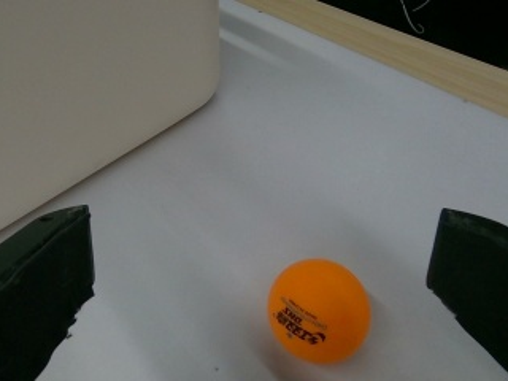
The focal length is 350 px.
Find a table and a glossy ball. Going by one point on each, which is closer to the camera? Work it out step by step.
Table: at (332, 159), depth ≈ 21.6 cm
Glossy ball: at (318, 310), depth ≈ 12.2 cm
Comparison: 12.2 < 21.6
Answer: glossy ball
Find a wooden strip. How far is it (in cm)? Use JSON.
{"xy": [427, 67], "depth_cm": 29.8}
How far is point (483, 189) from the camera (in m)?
0.196
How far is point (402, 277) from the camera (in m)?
0.167
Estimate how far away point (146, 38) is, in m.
0.172
